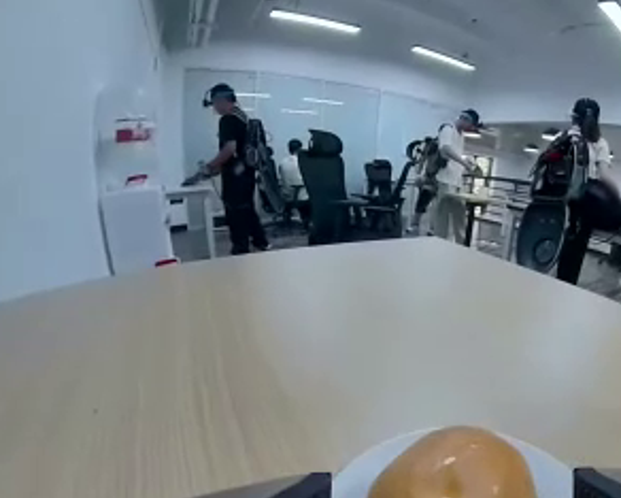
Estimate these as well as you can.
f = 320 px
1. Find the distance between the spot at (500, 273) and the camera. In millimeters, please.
Around 495 millimeters.
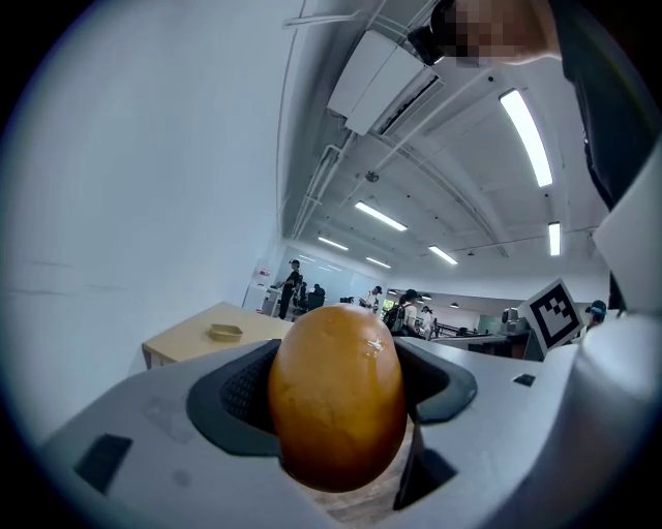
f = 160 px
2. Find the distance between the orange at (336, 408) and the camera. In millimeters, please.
Around 62 millimeters.
